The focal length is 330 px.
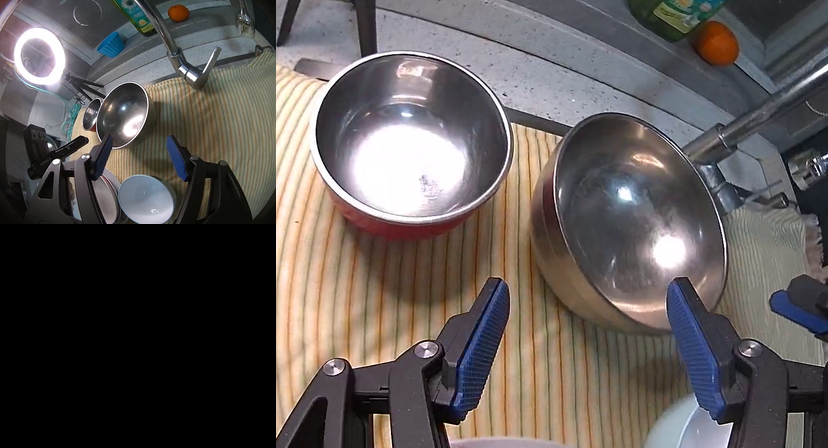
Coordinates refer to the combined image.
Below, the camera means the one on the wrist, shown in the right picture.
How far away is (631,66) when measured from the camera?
372 millimetres

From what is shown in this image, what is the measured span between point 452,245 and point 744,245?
0.339 meters

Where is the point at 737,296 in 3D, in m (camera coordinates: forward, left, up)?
(0.324, -0.203, -0.085)

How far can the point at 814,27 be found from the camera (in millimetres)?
423

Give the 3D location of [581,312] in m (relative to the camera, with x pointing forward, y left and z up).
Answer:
(0.184, -0.016, -0.051)

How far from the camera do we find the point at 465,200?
0.181 m

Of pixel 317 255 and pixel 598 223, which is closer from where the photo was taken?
pixel 317 255

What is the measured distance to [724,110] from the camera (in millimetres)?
454

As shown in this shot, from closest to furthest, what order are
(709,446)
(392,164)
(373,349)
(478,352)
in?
1. (478,352)
2. (373,349)
3. (392,164)
4. (709,446)

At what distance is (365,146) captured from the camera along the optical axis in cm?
17.1

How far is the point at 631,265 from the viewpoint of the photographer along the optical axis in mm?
228

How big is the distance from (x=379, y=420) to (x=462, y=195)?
0.138 m

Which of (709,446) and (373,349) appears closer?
(373,349)

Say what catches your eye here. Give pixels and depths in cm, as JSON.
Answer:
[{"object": "orange fruit", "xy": [716, 42], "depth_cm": 36.7}, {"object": "larger all-steel brushed bowl", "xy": [638, 217], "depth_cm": 23.9}, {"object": "speckled grey stone ledge", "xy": [498, 17], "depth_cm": 29.8}, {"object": "curved chrome faucet", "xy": [812, 87], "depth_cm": 20.8}]

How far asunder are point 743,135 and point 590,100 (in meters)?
0.179

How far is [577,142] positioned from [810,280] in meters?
0.164

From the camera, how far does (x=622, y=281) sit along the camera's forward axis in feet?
0.710

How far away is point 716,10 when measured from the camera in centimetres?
30.6
